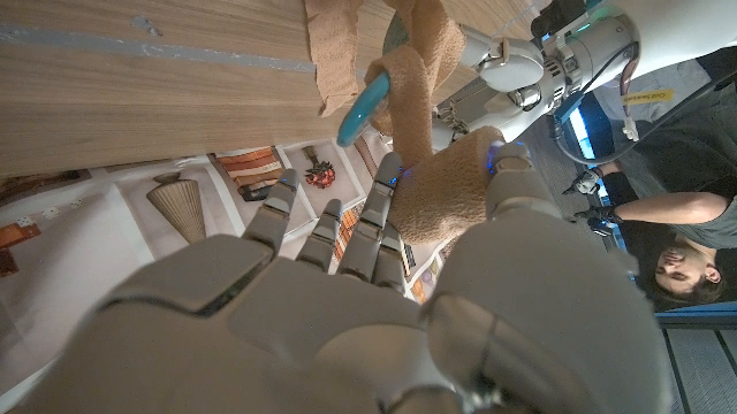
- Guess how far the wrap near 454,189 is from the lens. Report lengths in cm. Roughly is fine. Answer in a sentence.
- Relative to the camera, the wrap near 454,189 sits at a depth of 12 cm.
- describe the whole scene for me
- a grey robot hand fills the front of the view, with a tan strip of fabric by its fingers and a curved teal object next to it. behind that there's a wood-look surface and what looks like a printed picture of shelves with vases and other decor. on the right there's another robot arm and a person in a dark shirt, and the view looks rotated.
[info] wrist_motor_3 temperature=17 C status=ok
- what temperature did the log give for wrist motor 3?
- the log gives 17 c for wrist motor 3.
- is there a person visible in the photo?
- yes, there's a person over on the right side.
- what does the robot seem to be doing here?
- it seems to be handling a strip of tan, stretchy-looking fabric, maybe wrapping or unrolling it.
